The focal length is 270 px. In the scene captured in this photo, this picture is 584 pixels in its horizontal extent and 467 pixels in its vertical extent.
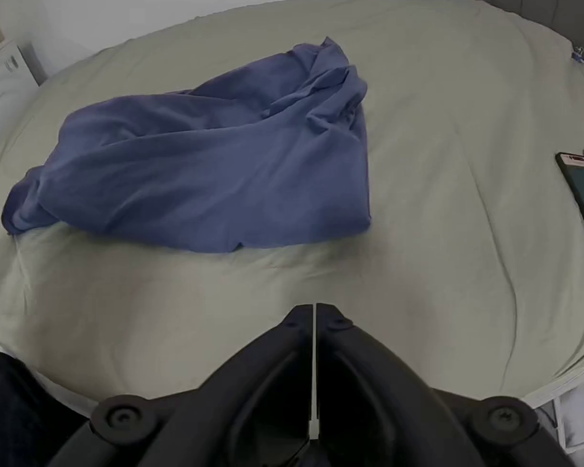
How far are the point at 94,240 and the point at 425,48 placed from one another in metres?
0.600

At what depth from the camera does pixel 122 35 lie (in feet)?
2.814

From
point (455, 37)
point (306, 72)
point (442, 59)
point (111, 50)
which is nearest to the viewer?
point (306, 72)

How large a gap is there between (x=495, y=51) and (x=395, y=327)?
0.554 m

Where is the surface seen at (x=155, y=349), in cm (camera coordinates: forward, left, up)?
(20.5, 11.6, -10.2)

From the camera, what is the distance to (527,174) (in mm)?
221

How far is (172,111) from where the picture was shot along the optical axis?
0.330m

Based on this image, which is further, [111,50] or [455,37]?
[111,50]

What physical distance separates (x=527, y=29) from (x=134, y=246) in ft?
3.082

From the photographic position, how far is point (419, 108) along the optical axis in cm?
29.5

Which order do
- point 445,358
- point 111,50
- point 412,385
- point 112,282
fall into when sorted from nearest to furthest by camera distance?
point 412,385 < point 445,358 < point 112,282 < point 111,50

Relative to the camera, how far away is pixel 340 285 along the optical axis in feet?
0.690

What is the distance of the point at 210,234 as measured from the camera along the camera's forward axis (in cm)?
23.8

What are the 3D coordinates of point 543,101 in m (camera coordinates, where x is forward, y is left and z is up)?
(0.263, -0.392, 0.189)

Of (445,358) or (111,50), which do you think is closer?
(445,358)

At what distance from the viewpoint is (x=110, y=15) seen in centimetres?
76.7

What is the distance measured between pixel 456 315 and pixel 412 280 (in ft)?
0.150

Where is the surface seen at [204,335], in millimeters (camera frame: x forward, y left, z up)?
(208, 71, -84)

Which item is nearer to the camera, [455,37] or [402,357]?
[402,357]

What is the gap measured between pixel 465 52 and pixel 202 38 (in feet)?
2.086

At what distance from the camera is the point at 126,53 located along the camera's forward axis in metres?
0.656

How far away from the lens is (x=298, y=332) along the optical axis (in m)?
0.092

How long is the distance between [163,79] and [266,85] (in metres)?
0.294
